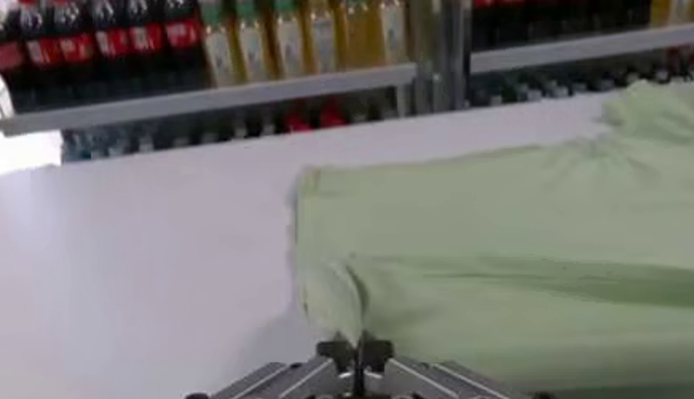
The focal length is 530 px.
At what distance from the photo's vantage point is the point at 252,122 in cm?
136.3

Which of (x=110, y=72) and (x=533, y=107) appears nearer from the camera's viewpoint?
(x=533, y=107)

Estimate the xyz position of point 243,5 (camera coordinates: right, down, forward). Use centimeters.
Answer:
(-21.1, -39.0, 106.9)

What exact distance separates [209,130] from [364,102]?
40.7 centimetres

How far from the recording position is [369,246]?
39.3cm

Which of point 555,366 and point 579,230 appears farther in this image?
point 579,230

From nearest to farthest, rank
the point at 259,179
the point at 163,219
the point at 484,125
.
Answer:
the point at 163,219 < the point at 259,179 < the point at 484,125

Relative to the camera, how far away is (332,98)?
134.1 cm

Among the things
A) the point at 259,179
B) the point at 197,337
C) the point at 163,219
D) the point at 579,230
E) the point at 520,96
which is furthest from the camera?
the point at 520,96

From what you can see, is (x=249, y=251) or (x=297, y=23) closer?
(x=249, y=251)

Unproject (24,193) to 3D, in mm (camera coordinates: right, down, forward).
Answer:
(-346, -6, 545)

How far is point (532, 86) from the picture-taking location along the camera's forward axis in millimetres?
1350

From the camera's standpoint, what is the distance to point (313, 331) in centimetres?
32.8

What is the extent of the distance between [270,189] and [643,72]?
1.267 metres

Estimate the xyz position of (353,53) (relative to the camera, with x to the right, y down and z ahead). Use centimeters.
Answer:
(1.1, -30.9, 113.5)

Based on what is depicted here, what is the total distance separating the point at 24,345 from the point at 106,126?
1.163 metres

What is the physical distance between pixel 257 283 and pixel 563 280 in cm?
20.3

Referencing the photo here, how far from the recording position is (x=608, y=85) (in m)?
1.345

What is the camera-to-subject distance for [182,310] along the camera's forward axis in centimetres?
35.5

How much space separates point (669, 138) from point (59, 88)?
109.4 centimetres

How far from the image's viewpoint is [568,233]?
38.6 cm

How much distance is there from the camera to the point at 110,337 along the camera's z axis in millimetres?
336

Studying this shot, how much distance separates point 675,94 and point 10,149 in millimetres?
1874
